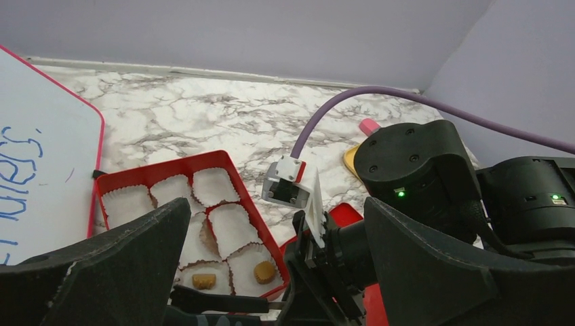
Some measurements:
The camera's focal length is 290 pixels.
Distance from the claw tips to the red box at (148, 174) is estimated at 0.380 meters.
